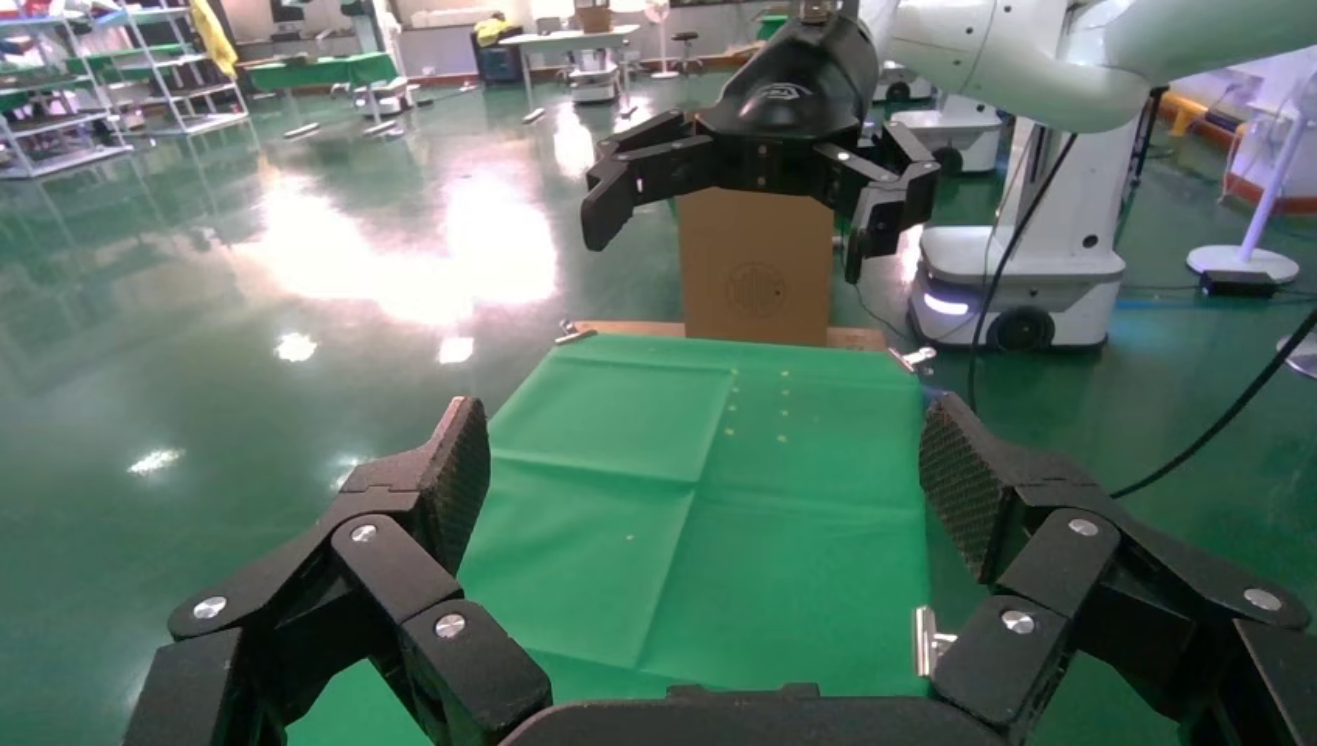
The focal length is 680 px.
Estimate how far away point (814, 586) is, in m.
0.705
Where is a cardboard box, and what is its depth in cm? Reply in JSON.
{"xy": [757, 264], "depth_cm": 189.5}
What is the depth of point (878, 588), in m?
0.703
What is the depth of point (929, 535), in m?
0.789
